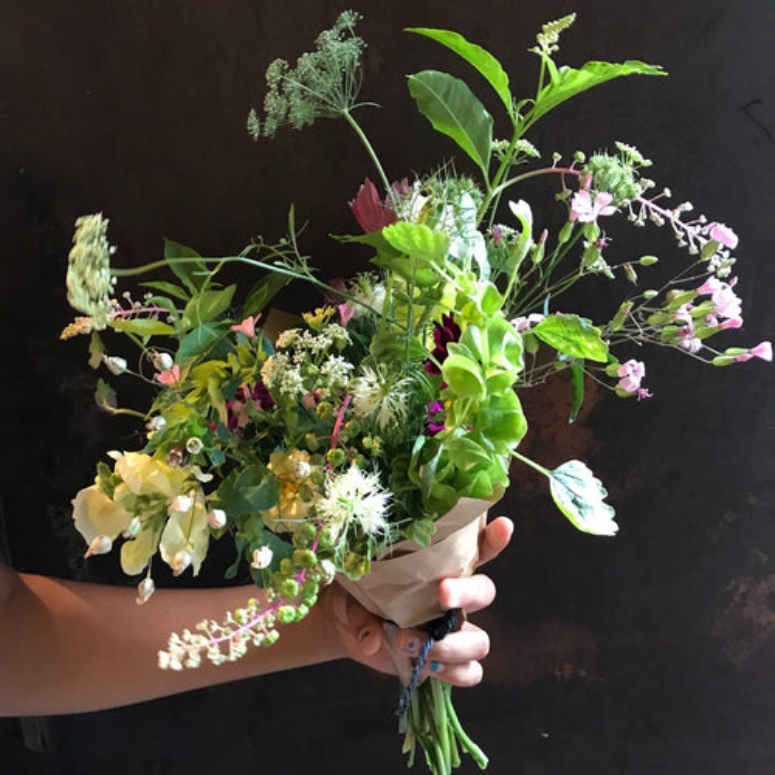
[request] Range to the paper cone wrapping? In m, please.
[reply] Somewhere near 1.01 m.
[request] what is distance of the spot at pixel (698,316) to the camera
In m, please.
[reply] That's 0.92 m.
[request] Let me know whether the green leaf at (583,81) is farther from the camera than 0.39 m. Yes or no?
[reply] yes
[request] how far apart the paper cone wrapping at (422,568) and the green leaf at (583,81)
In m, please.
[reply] 0.42 m or so.
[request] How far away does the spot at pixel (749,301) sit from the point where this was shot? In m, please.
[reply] Roughly 1.45 m from the viewpoint.
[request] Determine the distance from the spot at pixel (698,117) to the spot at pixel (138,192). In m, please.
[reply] roughly 0.68 m
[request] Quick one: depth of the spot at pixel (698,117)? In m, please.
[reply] The depth is 1.39 m.
